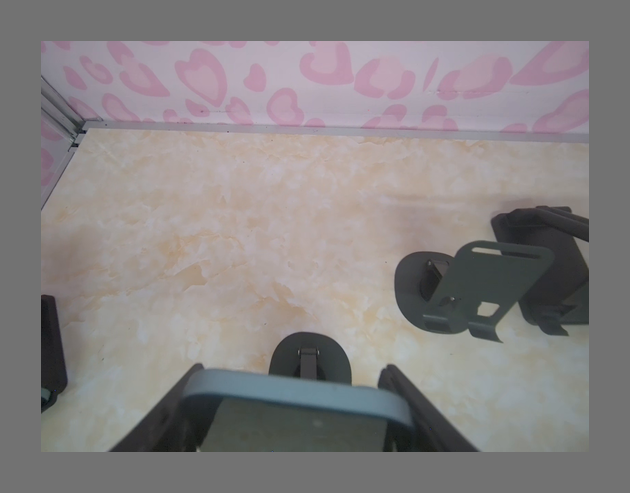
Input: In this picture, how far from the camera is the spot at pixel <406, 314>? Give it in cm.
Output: 25.4cm
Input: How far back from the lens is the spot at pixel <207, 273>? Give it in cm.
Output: 26.9cm
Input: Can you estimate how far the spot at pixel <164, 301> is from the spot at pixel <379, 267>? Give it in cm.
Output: 25.4cm
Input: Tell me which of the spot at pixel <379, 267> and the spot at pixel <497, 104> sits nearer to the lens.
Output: the spot at pixel <379, 267>
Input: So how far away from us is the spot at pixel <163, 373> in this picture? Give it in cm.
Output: 22.9cm
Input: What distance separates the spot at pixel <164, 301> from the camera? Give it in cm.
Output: 25.6cm
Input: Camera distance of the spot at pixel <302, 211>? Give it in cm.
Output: 29.9cm
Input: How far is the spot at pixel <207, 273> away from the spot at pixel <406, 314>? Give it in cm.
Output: 22.9cm
